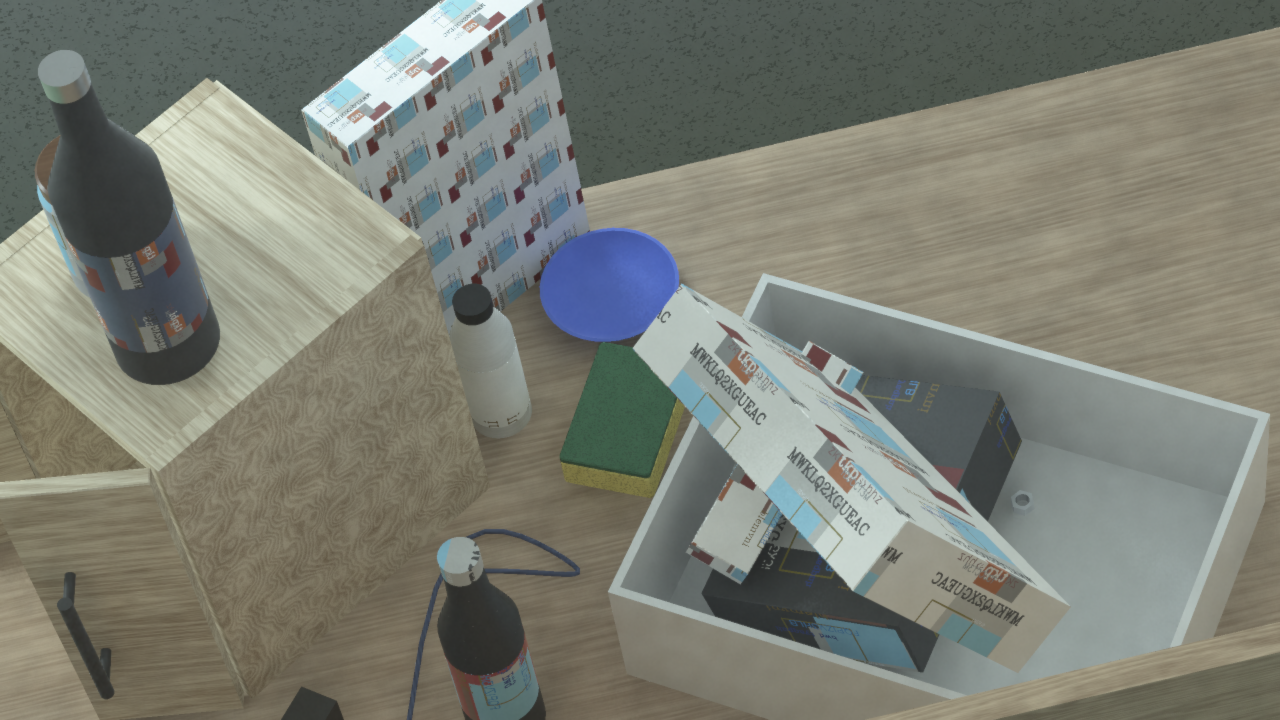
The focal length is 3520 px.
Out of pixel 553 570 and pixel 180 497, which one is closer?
pixel 180 497

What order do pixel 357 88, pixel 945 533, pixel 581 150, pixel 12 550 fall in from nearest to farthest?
pixel 945 533
pixel 357 88
pixel 12 550
pixel 581 150

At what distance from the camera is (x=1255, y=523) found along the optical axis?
2.649 meters

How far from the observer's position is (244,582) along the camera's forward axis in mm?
2566

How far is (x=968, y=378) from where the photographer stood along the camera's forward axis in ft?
8.794

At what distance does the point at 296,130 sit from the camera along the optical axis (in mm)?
3148

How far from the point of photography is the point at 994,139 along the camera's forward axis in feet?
9.482

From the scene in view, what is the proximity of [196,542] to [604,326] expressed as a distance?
1.524 ft

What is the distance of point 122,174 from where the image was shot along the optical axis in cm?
228.5

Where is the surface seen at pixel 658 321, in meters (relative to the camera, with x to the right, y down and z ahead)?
(0.013, -0.028, 2.531)

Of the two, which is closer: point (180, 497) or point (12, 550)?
point (180, 497)

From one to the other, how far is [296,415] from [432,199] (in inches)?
10.41

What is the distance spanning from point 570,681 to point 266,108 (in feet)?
2.356

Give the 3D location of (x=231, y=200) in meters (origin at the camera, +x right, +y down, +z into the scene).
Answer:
(-0.294, -0.115, 2.536)

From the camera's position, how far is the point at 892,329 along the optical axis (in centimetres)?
266.8

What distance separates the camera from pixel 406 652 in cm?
267.5

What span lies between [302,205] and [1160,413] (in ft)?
2.139
